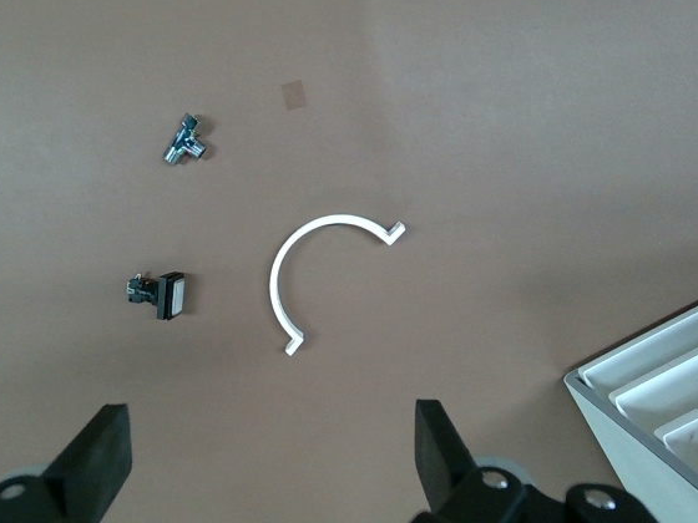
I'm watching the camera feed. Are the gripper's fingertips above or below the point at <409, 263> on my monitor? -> below
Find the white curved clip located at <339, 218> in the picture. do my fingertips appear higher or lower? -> lower
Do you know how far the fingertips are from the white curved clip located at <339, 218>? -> 398 millimetres
